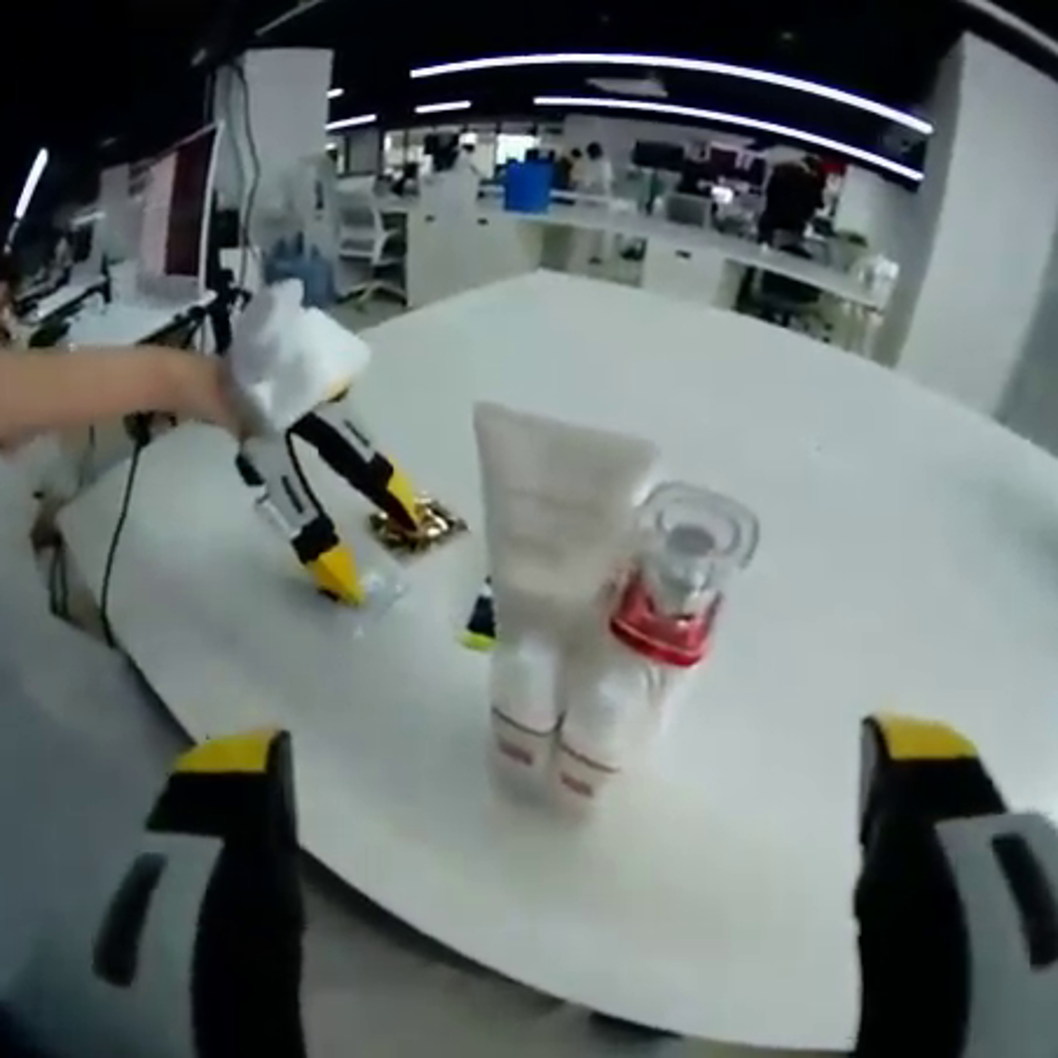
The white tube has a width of 52 millimeters.
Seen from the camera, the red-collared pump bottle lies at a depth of 165 millimeters.
